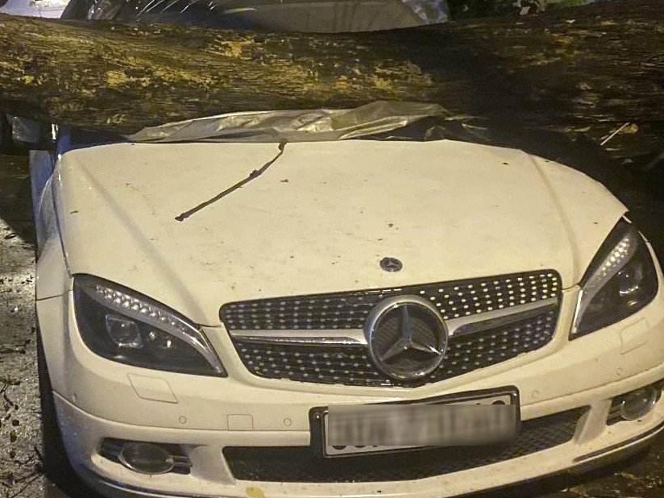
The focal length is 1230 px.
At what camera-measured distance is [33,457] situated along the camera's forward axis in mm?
4316

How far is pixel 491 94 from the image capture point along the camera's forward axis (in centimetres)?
497

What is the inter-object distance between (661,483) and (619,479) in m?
0.13

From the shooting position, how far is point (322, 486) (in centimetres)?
341

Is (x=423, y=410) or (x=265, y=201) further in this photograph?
(x=265, y=201)

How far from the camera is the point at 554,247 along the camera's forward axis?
3699 millimetres

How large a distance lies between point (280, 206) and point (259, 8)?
215 cm

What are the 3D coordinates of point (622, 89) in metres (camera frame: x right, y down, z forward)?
(1.19, -0.65, 5.00)

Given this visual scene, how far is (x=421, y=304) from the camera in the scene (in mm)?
3438

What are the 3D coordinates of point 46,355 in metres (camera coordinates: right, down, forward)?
(-0.83, 0.31, 3.60)

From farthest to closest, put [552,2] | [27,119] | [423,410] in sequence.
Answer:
[552,2] → [27,119] → [423,410]

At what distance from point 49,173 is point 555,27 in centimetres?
215

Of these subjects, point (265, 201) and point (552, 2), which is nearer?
point (265, 201)

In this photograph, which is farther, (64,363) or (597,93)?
(597,93)

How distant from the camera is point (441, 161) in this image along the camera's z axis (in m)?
4.43

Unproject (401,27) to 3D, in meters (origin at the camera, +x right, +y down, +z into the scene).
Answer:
(0.31, -1.00, 5.51)

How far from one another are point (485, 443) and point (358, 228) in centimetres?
78

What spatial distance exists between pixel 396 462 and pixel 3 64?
7.45 feet

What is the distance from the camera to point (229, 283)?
3478mm

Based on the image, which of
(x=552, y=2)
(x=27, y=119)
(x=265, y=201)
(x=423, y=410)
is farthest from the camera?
(x=552, y=2)

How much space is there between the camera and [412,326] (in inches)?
135

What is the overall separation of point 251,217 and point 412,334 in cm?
73

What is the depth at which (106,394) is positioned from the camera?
11.1 ft
